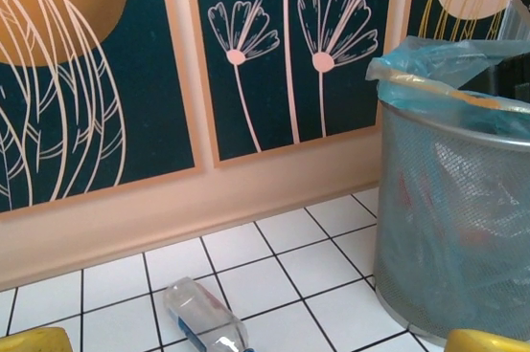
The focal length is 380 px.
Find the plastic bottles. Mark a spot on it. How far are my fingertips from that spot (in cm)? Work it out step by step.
Where the fingertips would meet: at (256, 347), depth ≈ 9.4 cm
Plastic bottles: at (205, 324), depth ≈ 47.0 cm
Forward = object depth − fingertip depth = 47.0 − 9.4 = 37.6 cm
Right of the fingertips ≈ -5.8 cm
Down from the fingertips ≈ 10.9 cm
Total distance = √(forward² + right² + down²) = √(37.6² + (-5.8)² + 10.9²) = 39.6 cm
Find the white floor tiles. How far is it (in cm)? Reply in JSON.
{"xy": [119, 334], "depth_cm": 50.7}
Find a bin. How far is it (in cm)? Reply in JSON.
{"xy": [464, 227], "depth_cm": 34.9}
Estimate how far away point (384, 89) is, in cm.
33.5
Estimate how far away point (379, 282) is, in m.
0.504
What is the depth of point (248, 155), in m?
0.660
